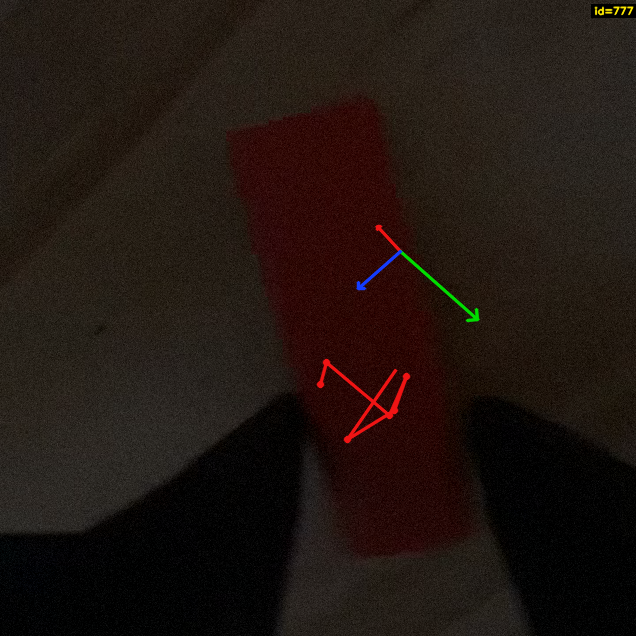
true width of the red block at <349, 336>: 2.2 centimeters
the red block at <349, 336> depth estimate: 8.1 centimeters
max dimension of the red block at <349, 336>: 6.7 centimeters
